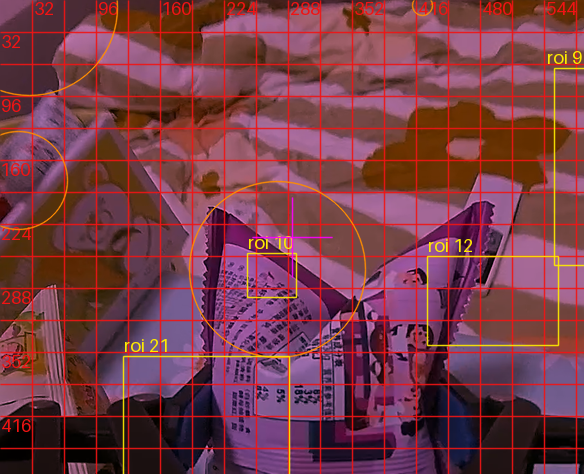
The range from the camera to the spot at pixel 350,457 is 10.0 cm.
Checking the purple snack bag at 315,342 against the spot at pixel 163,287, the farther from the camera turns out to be the spot at pixel 163,287.
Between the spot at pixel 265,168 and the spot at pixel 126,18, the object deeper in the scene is the spot at pixel 126,18.
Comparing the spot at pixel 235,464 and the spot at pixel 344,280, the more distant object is the spot at pixel 344,280.
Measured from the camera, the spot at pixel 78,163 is 27.4 cm away.
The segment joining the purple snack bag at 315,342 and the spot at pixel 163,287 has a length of 26.3 cm.
